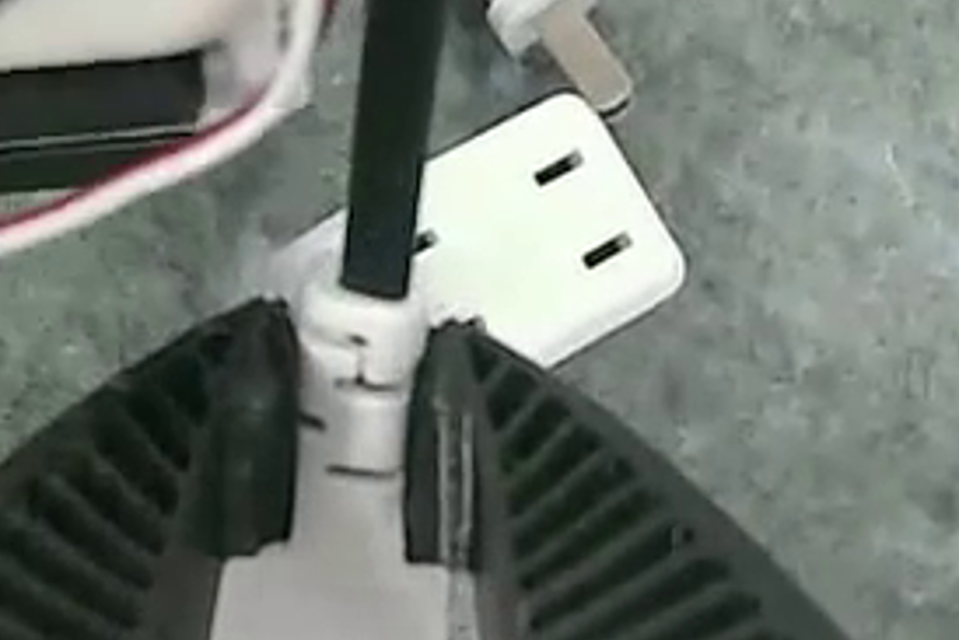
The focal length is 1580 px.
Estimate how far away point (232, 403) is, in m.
0.12
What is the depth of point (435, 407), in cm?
12.1
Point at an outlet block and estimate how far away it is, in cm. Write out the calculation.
Location: (502, 232)
Edge pixels: (473, 136), (589, 344)
Apparent size = sqrt((589 - 473)^2 + (344 - 136)^2) = 238 px
Actual size ≈ 3.2 cm
Depth = focal length * actual size / apparent size = 1580 * 3.2 / 238 = 21.2 cm
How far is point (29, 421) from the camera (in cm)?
21.1
